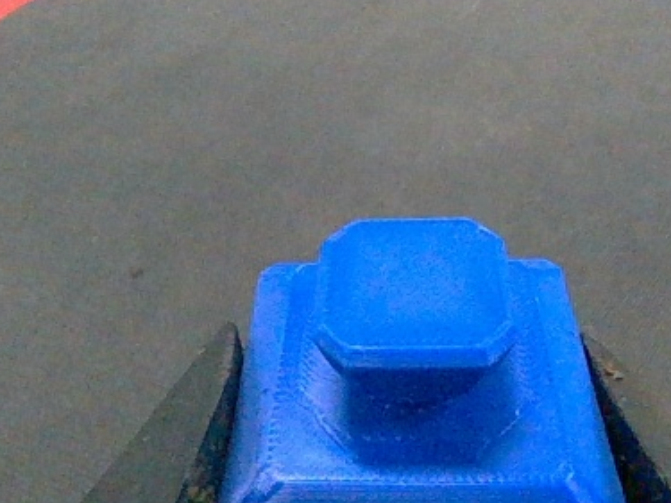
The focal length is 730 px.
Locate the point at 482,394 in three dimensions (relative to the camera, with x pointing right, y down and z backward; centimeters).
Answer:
(1.5, 1.5, -7.5)

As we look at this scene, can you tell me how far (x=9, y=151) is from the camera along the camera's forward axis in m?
0.42

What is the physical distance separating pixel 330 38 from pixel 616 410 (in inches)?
17.34

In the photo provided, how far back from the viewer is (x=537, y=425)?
0.07m

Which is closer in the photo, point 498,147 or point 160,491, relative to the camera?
point 160,491

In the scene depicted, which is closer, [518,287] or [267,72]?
[518,287]

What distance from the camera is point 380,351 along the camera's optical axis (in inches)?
2.65

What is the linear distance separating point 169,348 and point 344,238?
0.23 meters

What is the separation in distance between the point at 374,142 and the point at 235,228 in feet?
0.31

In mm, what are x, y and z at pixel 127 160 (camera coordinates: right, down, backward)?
(-117, -52, -403)

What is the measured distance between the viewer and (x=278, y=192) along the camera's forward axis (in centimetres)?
36.7

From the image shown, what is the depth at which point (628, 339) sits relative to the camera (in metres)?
0.28

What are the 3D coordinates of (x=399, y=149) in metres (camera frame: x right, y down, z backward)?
(0.033, -0.055, -0.385)

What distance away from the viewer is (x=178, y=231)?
0.35 meters

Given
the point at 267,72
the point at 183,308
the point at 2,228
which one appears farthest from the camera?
the point at 267,72

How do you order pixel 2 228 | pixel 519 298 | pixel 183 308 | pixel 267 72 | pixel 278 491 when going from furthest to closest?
1. pixel 267 72
2. pixel 2 228
3. pixel 183 308
4. pixel 519 298
5. pixel 278 491

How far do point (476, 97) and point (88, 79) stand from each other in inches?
10.09

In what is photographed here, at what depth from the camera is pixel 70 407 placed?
284 mm

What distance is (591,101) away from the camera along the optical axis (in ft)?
1.31

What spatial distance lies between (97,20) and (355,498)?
54.8 cm

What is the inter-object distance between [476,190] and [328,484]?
0.30 metres

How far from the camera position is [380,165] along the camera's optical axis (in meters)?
0.38

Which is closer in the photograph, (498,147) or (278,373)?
(278,373)
